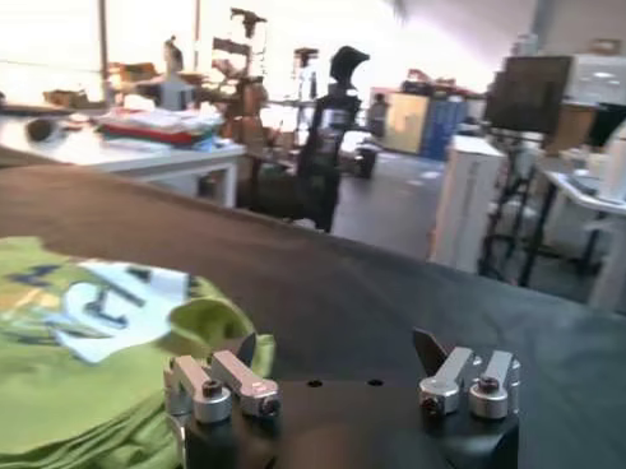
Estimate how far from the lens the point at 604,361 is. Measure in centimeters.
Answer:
The camera is 37.6 cm from the point at 604,361.
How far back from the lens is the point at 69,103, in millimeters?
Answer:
Maybe 3262 mm.
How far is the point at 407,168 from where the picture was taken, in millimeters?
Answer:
Maybe 6144 mm.
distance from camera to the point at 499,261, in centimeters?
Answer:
283.1 cm from the camera.
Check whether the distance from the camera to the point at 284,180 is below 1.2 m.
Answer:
No.
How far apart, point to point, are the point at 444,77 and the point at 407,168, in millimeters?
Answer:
Looks like 2216 mm.
